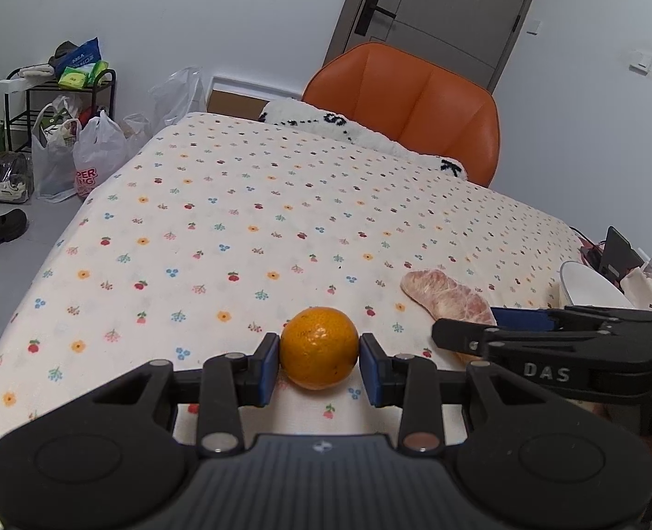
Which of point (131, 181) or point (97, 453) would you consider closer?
point (97, 453)

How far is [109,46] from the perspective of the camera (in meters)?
1.17

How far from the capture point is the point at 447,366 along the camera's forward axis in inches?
7.88

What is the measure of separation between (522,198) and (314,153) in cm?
123.9

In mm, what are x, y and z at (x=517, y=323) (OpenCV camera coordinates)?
(125, 39, 199)

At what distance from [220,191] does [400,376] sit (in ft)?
0.71

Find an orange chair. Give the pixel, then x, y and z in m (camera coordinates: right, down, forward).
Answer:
[408, 103], at (0.200, -0.387, 0.749)

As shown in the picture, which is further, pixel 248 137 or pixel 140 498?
pixel 248 137

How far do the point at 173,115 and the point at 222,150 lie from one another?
117.1 centimetres

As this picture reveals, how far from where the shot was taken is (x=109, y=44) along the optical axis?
1159 mm

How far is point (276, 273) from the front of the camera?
0.22m

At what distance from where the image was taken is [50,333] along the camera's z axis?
129 mm

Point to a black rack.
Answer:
(21, 103)

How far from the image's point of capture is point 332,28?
1295 millimetres

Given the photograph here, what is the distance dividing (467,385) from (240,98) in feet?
5.15

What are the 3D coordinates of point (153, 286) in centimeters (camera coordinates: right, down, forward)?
(-9.6, 1.2, 17.7)

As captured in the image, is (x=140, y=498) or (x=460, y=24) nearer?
(x=140, y=498)

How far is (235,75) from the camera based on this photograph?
139.7 cm

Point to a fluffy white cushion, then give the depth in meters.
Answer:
(325, 124), 0.682 meters

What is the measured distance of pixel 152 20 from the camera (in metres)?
1.14
